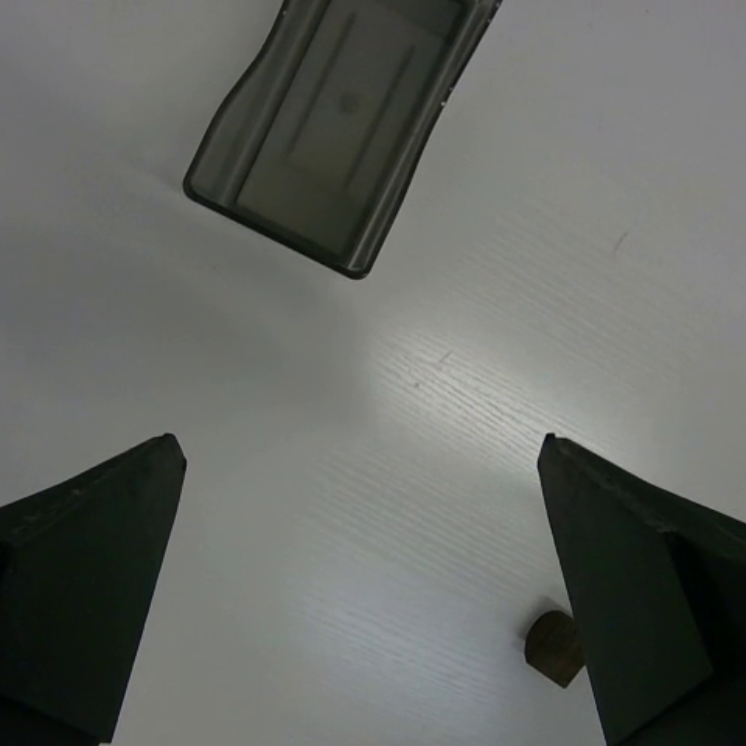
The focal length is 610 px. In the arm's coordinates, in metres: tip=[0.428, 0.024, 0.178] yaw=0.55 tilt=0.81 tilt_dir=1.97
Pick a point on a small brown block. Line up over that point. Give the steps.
Small brown block: pixel (554, 651)
Where the gripper would land: (318, 387)
Error right in the image ≈ 0.127 m
Error up in the image ≈ -0.149 m
Image right, in the arm's axes = (cos(yaw), sin(yaw)) = (cos(0.55), sin(0.55)) = (0.853, 0.523)
Image up, in the arm's axes = (-sin(yaw), cos(yaw)) = (-0.523, 0.853)
Move = error right × image right + error up × image up = 0.127 × (0.853, 0.523) + (-0.149) × (-0.523, 0.853) = (0.186, -0.061) m
Goal = tip + move = (0.428, 0.024) + (0.186, -0.061) = (0.614, -0.037) m
Length of the move = √(0.186² + (-0.061)²) = 0.196 m
Already lined up (within 0.02 m)? 0.196 ≥ 0.02, so no
